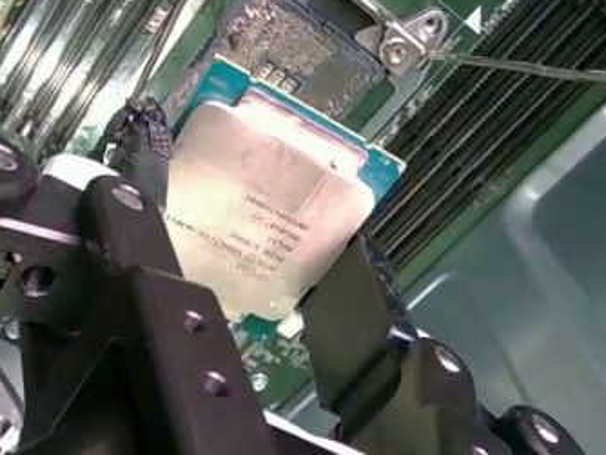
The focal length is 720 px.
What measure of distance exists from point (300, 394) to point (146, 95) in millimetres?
142

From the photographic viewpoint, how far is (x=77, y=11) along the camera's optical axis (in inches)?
8.41

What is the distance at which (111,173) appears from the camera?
4.83 inches

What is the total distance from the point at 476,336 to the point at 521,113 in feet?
0.243

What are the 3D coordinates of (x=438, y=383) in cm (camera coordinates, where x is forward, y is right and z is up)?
(11.8, 2.1, -2.5)

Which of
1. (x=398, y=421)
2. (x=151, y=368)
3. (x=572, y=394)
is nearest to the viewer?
(x=151, y=368)

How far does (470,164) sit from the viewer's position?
25.3cm

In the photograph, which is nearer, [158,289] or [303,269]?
[158,289]

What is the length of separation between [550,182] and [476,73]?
0.048 meters

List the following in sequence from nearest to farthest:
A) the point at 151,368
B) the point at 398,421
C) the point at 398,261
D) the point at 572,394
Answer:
the point at 151,368 < the point at 398,421 < the point at 572,394 < the point at 398,261

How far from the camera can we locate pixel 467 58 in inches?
9.27

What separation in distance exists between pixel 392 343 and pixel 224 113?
0.171ft

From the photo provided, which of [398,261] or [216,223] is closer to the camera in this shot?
[216,223]

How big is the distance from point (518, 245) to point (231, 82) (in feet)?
0.479

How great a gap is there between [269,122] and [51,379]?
0.216ft

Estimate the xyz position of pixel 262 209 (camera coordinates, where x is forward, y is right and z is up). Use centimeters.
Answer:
(14.6, -0.8, 0.4)

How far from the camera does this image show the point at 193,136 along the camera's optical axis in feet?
0.449

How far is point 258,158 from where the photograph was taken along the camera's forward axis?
14.0 centimetres

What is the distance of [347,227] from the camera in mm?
152

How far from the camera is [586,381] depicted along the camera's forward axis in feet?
0.654

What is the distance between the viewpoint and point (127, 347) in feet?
0.270

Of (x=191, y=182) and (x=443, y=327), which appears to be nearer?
(x=191, y=182)

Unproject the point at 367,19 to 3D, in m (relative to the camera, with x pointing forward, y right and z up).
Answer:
(0.228, 0.019, 0.064)
